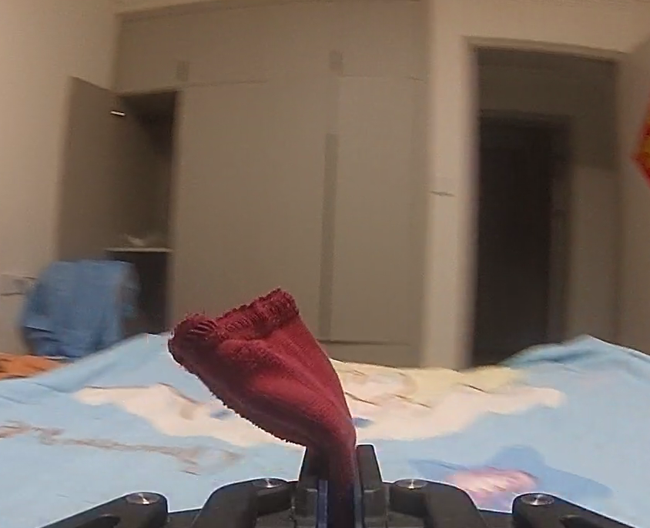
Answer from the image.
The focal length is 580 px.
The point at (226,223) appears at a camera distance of 2.95m.
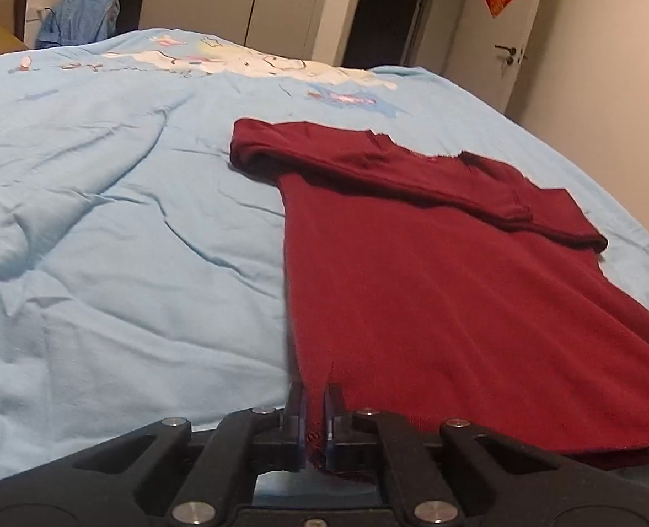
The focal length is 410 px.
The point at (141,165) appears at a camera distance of 0.37m.
